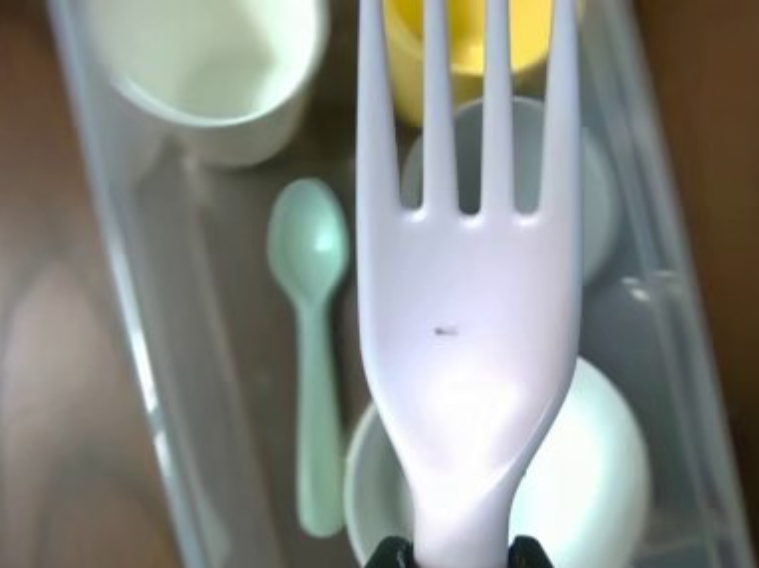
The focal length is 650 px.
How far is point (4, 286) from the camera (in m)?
0.28
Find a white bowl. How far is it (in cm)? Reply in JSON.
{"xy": [581, 507], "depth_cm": 26.8}
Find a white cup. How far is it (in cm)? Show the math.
Location: (209, 60)
Opposite edges: (114, 83), (310, 83)
Apparent size = 310 − 114 = 196 px
Actual size ≈ 6.2 cm
Depth = focal length × actual size / apparent size = 650 × 6.2 / 196 = 20.6 cm
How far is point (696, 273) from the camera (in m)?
0.34
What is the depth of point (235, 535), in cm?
29.3
